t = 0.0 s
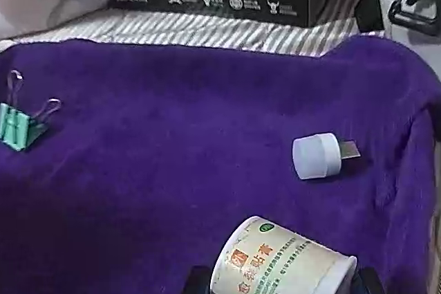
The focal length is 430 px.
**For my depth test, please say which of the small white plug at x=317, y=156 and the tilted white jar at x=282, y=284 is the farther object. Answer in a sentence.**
When the small white plug at x=317, y=156 and the tilted white jar at x=282, y=284 are compared by camera distance, the farther is the small white plug.

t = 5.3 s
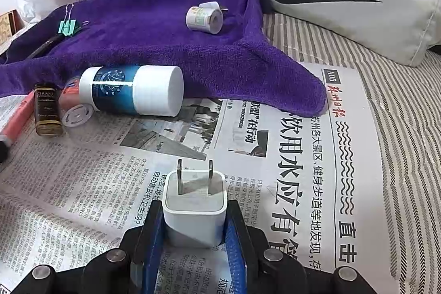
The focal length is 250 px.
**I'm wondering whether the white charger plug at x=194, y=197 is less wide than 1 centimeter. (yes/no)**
no

